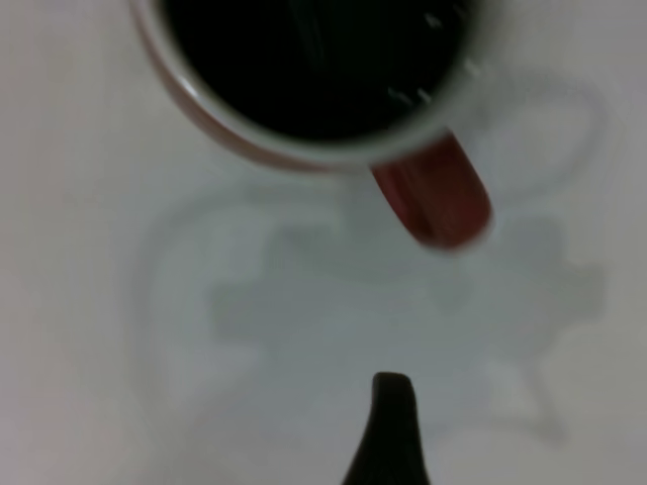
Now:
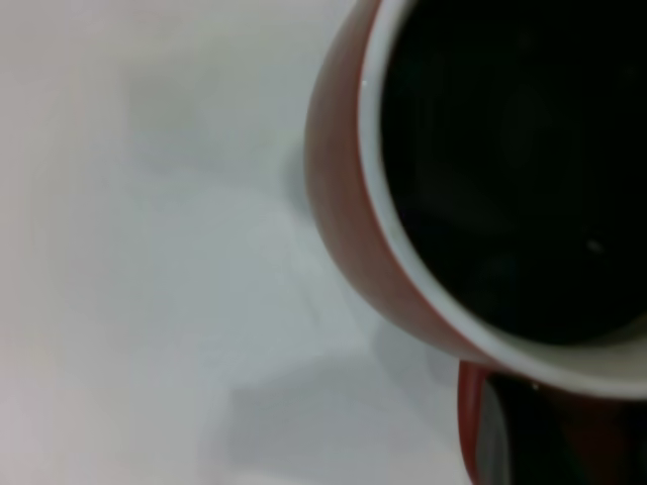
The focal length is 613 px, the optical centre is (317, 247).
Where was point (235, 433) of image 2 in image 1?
out of view
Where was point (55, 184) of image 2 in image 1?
out of view
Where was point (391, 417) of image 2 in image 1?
out of view
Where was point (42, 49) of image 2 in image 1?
out of view
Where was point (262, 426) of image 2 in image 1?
out of view
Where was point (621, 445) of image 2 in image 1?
on the gripper
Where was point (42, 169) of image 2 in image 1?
out of view
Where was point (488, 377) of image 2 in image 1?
on the gripper
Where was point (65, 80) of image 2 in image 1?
out of view
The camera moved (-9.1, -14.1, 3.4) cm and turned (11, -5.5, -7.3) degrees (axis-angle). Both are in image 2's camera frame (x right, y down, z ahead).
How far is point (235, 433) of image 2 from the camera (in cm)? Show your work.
Match in image 1: out of view, so can't triangulate
Estimated depth ≈ 19.9 cm
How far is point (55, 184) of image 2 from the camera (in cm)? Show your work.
Match in image 1: out of view, so can't triangulate
Estimated depth ≈ 19.5 cm
